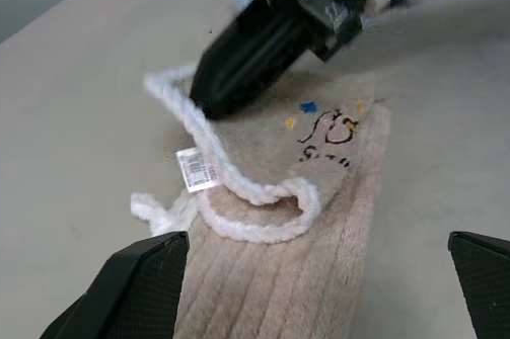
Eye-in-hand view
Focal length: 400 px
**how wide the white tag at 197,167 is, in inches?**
0.6 inches.

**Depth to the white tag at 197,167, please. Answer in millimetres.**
225 millimetres.

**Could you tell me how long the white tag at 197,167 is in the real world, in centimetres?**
2.5 centimetres.

